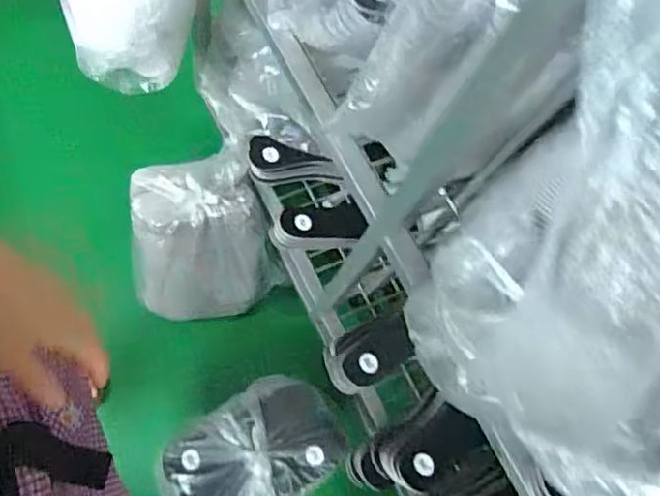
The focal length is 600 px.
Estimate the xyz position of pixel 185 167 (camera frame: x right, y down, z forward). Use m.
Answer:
(-0.259, -0.143, 1.028)

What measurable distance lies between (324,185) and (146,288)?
0.376 m

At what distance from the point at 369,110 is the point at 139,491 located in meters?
0.816

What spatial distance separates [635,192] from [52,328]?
0.303 metres

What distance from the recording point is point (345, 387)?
0.913 m

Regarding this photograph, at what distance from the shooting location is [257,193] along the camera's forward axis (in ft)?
3.454

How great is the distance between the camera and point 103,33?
2.477ft

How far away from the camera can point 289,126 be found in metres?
1.038

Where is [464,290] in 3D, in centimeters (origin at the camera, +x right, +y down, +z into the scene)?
(9.1, 3.0, 46.8)

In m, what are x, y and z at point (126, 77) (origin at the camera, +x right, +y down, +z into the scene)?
(-0.302, -0.253, 0.842)

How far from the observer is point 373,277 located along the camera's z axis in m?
1.055

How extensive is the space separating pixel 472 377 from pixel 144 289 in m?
0.707

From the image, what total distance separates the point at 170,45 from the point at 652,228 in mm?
700

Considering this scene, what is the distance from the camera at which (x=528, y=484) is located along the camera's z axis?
595 millimetres

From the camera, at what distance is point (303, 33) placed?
697mm

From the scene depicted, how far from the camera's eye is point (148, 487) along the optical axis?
106.4 centimetres

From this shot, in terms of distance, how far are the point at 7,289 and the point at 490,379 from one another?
0.384 m

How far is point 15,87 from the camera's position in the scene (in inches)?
57.36
